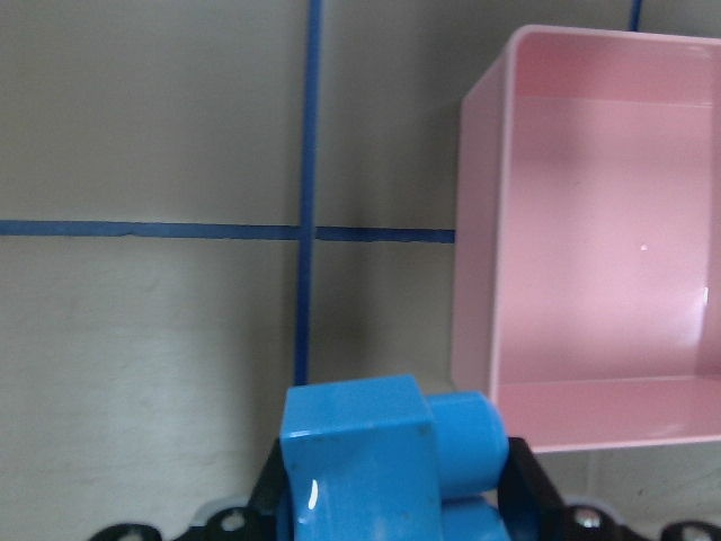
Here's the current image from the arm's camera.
What is the distance between the camera and pixel column 455, row 389? Round it.
around 41 cm

Compute the depth of pixel column 270, row 362 in camera coordinates. Round it.
around 39 cm

What's the straight distance from pixel column 288, row 171 over to pixel column 176, row 352? Round it.
around 16 cm

How far do you reckon pixel column 206, row 61 is from pixel column 403, row 206? Round it.
around 17 cm

